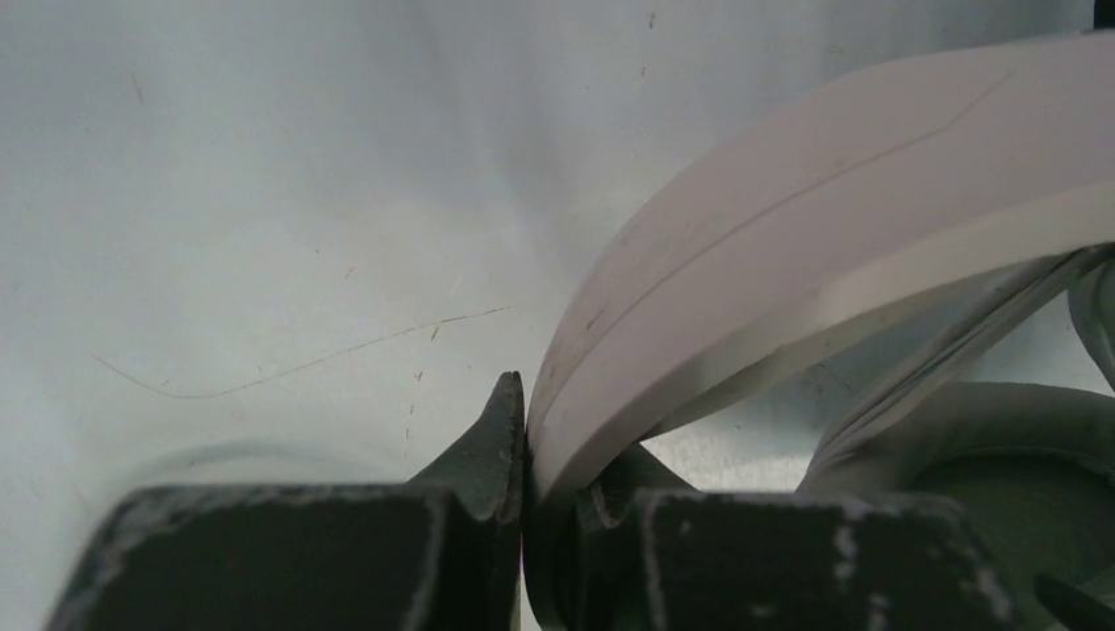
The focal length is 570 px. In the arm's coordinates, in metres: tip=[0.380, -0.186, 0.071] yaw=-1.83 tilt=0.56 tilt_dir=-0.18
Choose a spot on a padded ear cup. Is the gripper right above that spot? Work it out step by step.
Padded ear cup: pixel (1005, 446)
Spot straight below the gripper: (562, 313)
Offset right in the image ≈ 0.125 m
Offset up in the image ≈ -0.019 m
Image right, in the arm's axes = (cos(yaw), sin(yaw)) = (cos(-1.83), sin(-1.83)) = (-0.256, -0.967)
Image up, in the arm's axes = (-sin(yaw), cos(yaw)) = (0.967, -0.256)
Move = offset right × image right + offset up × image up = 0.125 × (-0.256, -0.967) + (-0.019) × (0.967, -0.256) = (-0.050, -0.116) m
Target = tip + move = (0.380, -0.186) + (-0.050, -0.116) = (0.330, -0.302) m
Length of the move = √((-0.050)² + (-0.116)²) = 0.126 m
Lined up (within 0.02 m)? 0.126 ≥ 0.02, so no
